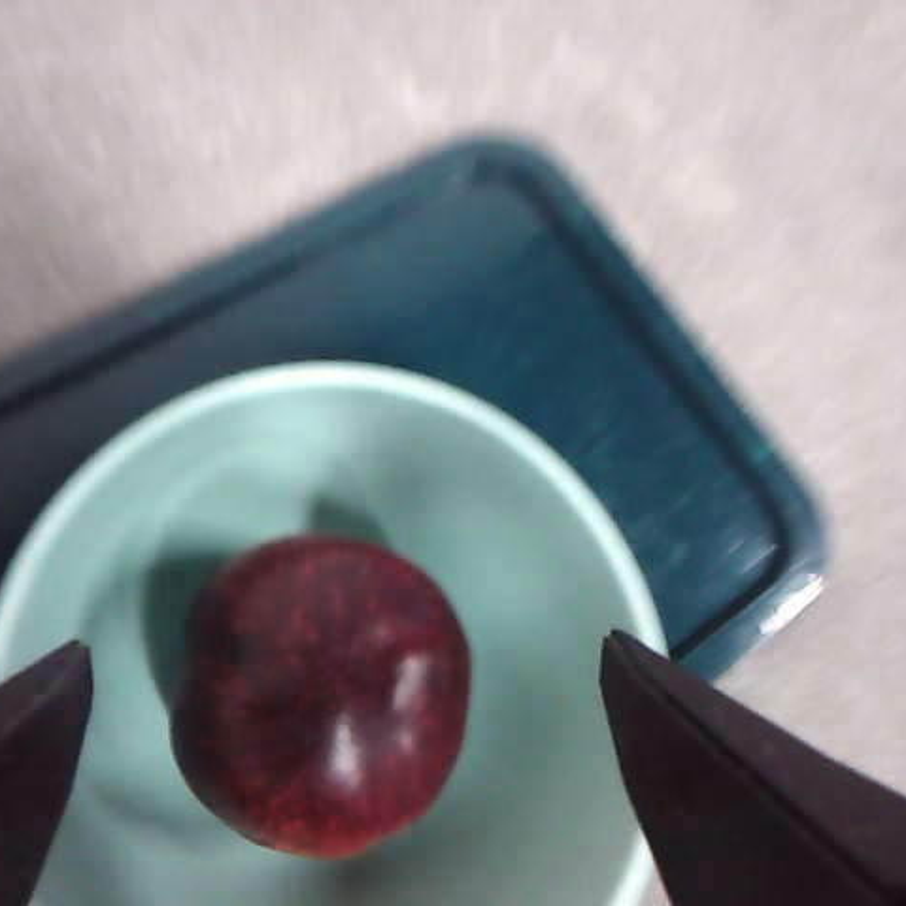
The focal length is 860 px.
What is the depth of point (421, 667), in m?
0.154
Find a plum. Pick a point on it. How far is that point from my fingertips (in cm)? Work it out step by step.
Where the fingertips would meet: at (357, 660), depth ≈ 12.3 cm
Plum: at (321, 693), depth ≈ 14.8 cm
Ahead = object depth - fingertip depth = 14.8 - 12.3 = 2.5 cm
Right of the fingertips ≈ -0.6 cm
Down from the fingertips ≈ 1.2 cm
Total distance = √(ahead² + right² + down²) = √(2.5² + (-0.6)² + 1.2²) = 2.8 cm
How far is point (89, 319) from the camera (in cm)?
22.3
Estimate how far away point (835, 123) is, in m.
0.293
